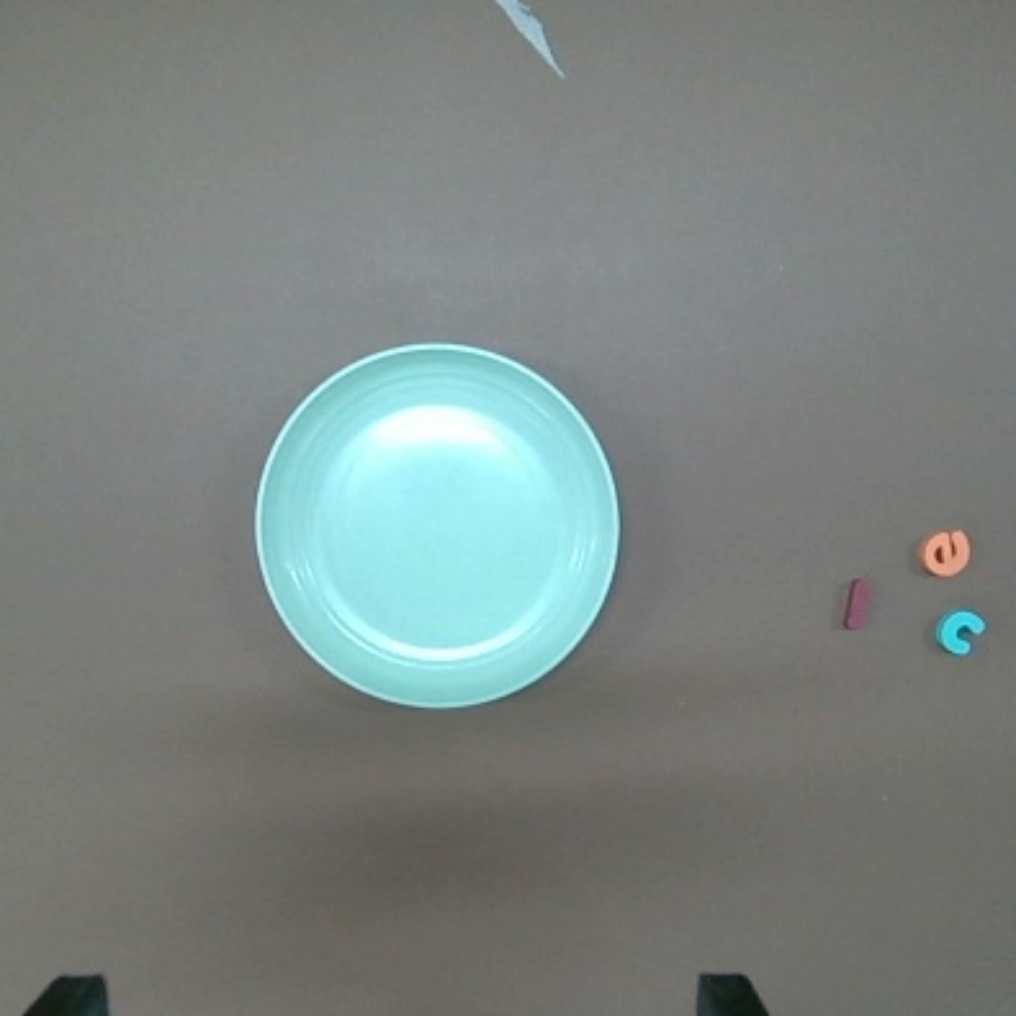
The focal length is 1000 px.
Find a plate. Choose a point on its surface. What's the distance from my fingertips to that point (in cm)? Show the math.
Where the fingertips would meet: pixel (405, 998), depth ≈ 16.4 cm
Plate: pixel (435, 513), depth ≈ 55.6 cm
Ahead = object depth − fingertip depth = 55.6 − 16.4 = 39.2 cm
Right of the fingertips ≈ -0.8 cm
Down from the fingertips ≈ -12.2 cm
Straight-line distance = √(ahead² + right² + down²) = √(39.2² + (-0.8)² + (-12.2)²) = 41.1 cm
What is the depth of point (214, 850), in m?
0.595
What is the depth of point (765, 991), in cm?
60.5
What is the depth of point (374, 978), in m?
0.607
